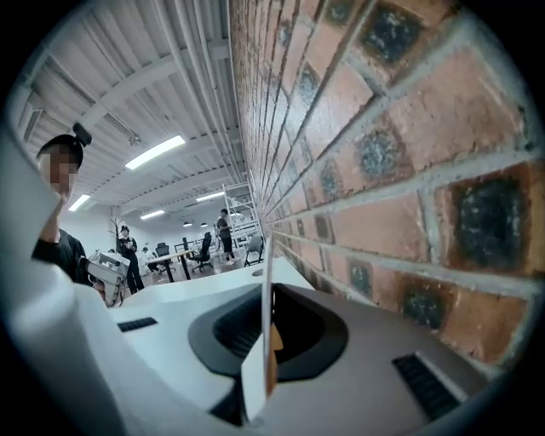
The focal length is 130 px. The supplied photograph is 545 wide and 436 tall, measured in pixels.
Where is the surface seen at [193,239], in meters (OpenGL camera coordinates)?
(-2.772, -0.789, -4.063)

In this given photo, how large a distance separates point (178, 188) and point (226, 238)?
82.13 inches

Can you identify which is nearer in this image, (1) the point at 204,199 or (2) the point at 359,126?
(2) the point at 359,126

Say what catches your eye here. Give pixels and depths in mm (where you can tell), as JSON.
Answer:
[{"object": "brick wall", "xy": [382, 171], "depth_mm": 75}, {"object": "card stand", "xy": [266, 281]}]

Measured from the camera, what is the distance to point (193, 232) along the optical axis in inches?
158.55

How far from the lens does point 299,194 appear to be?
253 millimetres

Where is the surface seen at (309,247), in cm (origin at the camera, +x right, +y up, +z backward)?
(8.1, -6.6, -26.9)

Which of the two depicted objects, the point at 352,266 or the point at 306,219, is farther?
the point at 306,219

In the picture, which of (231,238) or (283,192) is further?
(231,238)

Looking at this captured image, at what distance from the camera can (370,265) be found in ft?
0.35

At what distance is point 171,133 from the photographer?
1.71 metres

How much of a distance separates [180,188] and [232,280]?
4.06m

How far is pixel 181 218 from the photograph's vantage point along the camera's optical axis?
389.4 centimetres

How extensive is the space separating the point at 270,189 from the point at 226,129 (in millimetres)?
1856

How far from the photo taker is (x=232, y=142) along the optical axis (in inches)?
85.11

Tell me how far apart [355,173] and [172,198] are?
492.3cm

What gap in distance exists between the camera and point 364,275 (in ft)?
0.38

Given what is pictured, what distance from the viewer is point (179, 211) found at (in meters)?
3.85
